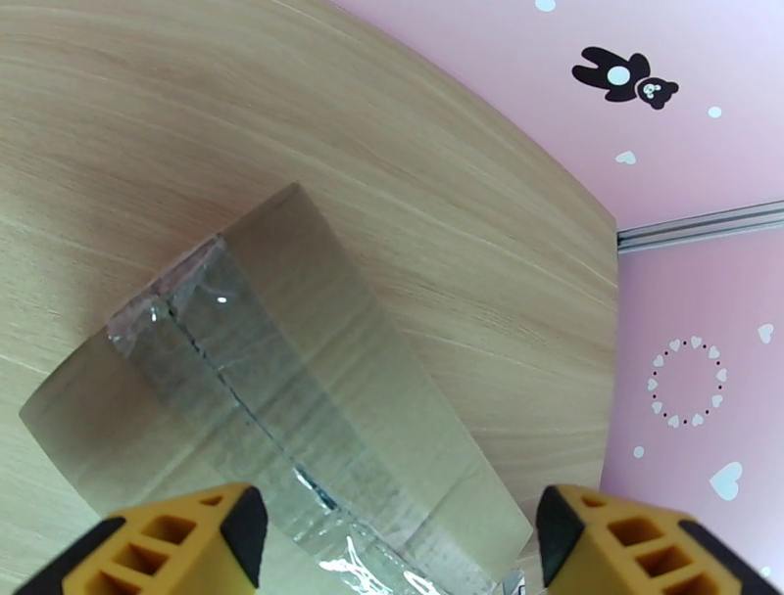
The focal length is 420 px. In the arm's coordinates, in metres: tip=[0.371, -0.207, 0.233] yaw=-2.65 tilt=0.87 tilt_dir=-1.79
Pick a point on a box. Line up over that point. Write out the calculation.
Box: pixel (294, 391)
Spot straight below the gripper: (300, 458)
Error right in the picture ≈ -0.002 m
Error up in the picture ≈ 0.024 m
Picture right, in the arm's axes = (cos(yaw), sin(yaw)) = (cos(-2.65), sin(-2.65)) = (-0.882, -0.472)
Picture up, in the arm's axes = (-sin(yaw), cos(yaw)) = (0.472, -0.882)
Move = error right · picture right + error up · picture up = -0.002 · (-0.882, -0.472) + 0.024 · (0.472, -0.882) = (0.013, -0.020) m
Goal = tip + move = (0.371, -0.207) + (0.013, -0.020) = (0.384, -0.227) m
Distance to move = √(0.013² + (-0.020)²) = 0.024 m
Lined up before the move (within 0.02 m)? 0.024 ≥ 0.02, so no
